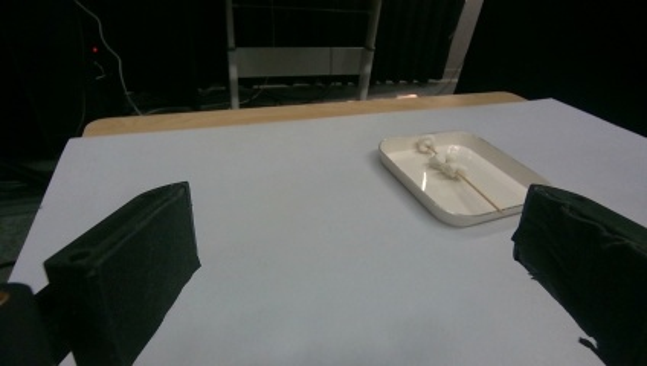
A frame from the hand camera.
(1) Is the tray near 507,211 nearer the camera than the point at 74,121 is?
Solution: yes
(2) Range to the point at 400,170? Round it.
Solution: 34 centimetres
(3) Pick the nearer of the point at 554,256 and the point at 293,247.
Solution: the point at 554,256
(4) What distance is the point at 455,307 from the camera at? Round it.
Solution: 23 centimetres
(5) distance from the tray near 507,211 to the point at 293,247? Round it.
Solution: 20 centimetres
